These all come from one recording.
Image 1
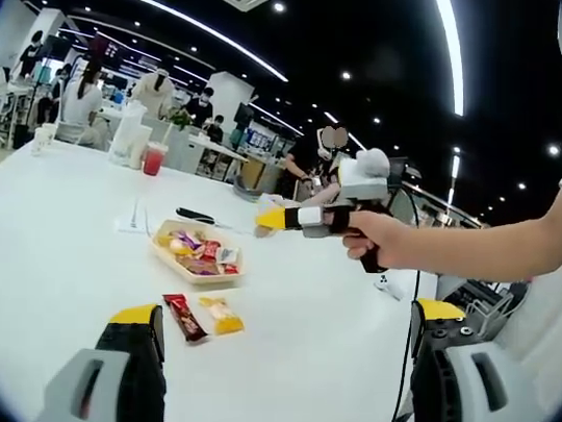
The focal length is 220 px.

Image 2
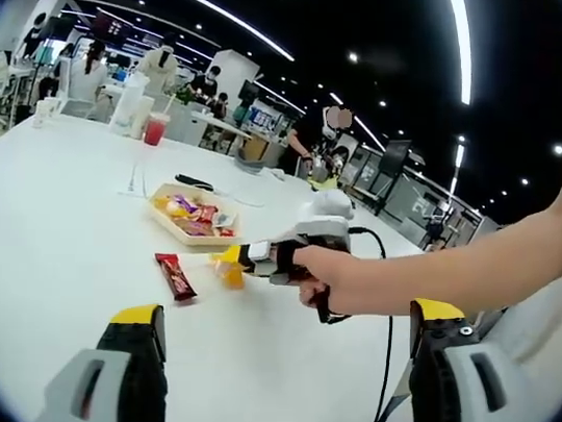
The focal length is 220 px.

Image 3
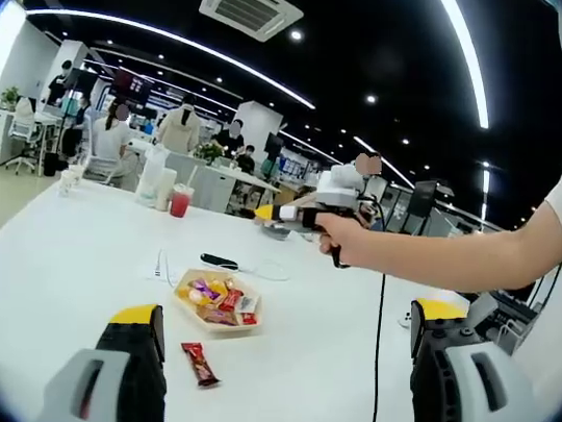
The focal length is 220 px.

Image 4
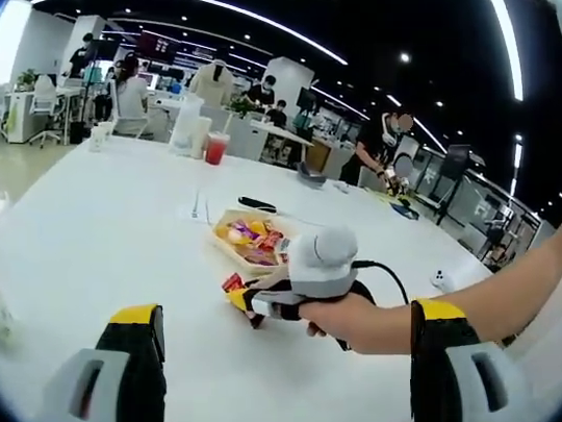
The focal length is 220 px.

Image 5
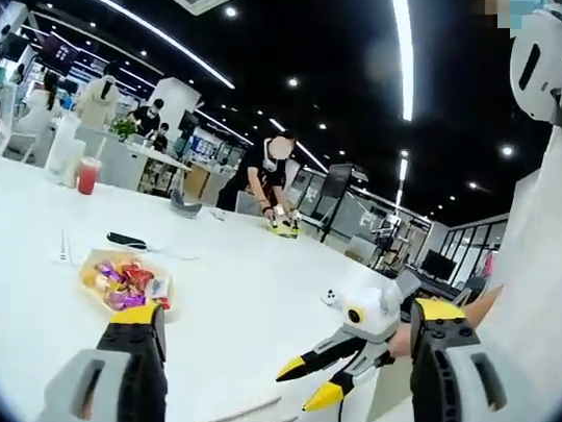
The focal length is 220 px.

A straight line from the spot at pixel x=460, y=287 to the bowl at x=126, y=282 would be 531 cm long.
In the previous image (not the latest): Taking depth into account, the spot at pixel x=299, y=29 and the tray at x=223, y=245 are 415 cm apart.
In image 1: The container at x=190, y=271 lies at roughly 38 cm from the camera.
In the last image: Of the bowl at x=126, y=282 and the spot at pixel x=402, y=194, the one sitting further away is the spot at pixel x=402, y=194.
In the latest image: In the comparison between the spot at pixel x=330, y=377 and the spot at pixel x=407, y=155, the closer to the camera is the spot at pixel x=330, y=377.
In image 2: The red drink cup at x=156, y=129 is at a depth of 71 cm.
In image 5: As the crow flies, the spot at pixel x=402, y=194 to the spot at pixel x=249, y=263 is 591 cm.
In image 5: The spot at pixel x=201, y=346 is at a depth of 32 cm.
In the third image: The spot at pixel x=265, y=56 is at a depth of 315 cm.
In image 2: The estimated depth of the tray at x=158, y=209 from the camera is 39 cm.
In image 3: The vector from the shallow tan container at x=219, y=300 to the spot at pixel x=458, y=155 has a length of 520 cm.
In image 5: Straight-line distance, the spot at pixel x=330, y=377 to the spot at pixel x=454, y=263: 385 cm.
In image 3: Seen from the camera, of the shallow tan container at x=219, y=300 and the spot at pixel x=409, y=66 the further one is the spot at pixel x=409, y=66.
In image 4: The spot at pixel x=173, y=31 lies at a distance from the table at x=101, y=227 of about 673 cm.
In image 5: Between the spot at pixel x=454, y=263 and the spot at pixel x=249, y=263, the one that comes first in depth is the spot at pixel x=249, y=263.
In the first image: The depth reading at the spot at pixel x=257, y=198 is 111 cm.
